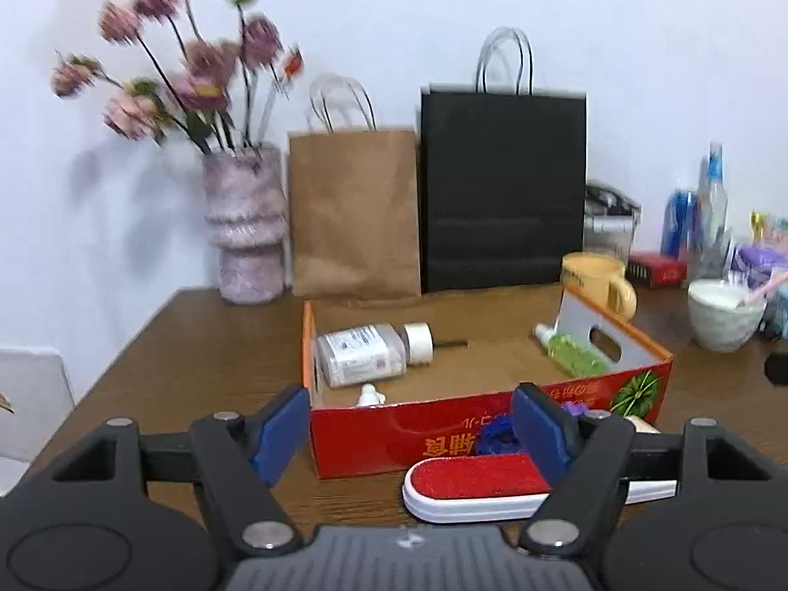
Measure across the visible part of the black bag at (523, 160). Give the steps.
Actual size ≈ 26.5 cm
Edges: (417, 160), (586, 160)
Apparent size = 586 - 417 = 169 px
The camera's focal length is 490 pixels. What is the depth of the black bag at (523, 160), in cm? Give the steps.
Depth = focal length × actual size / apparent size = 490 × 26.5 / 169 = 76.8 cm
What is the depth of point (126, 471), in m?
0.073
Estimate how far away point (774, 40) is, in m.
0.778
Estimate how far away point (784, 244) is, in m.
0.837
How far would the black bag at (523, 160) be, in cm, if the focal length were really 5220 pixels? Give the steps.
Depth = focal length × actual size / apparent size = 5220 × 26.5 / 169 = 818.5 cm
